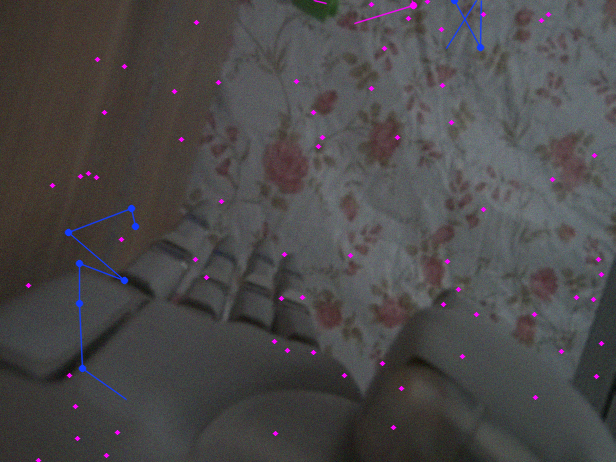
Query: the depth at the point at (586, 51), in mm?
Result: That's 684 mm.
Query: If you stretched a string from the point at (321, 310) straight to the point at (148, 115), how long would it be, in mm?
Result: Estimated: 416 mm.
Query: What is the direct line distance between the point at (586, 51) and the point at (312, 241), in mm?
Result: About 602 mm apart.
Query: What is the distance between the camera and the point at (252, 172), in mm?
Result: Depth: 558 mm.
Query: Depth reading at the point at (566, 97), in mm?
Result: Roughly 678 mm from the viewpoint.
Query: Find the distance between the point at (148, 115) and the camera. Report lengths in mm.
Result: I'd estimate 280 mm.
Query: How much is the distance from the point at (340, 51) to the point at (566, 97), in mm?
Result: Approximately 432 mm.
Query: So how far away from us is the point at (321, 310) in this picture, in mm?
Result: It's roughly 597 mm from the lens.
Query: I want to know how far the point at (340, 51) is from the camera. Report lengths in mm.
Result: Somewhere near 584 mm.
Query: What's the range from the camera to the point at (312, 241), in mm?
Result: It's about 585 mm away.
